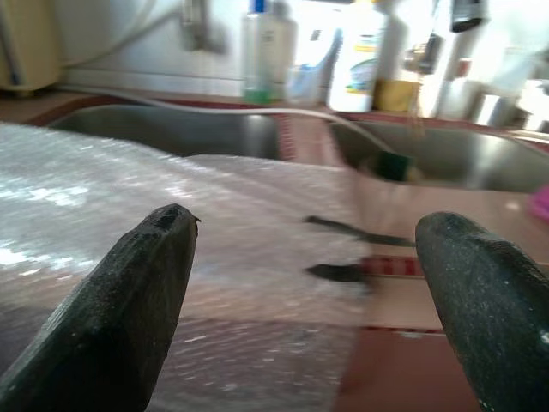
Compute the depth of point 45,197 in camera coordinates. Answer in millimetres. 297 mm
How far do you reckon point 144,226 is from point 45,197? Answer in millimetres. 273 mm
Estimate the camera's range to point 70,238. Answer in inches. 10.6 in
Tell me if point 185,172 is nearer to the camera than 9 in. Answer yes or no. No
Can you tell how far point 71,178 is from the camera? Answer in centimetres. 32.2 cm
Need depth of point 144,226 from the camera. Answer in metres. 0.082 m
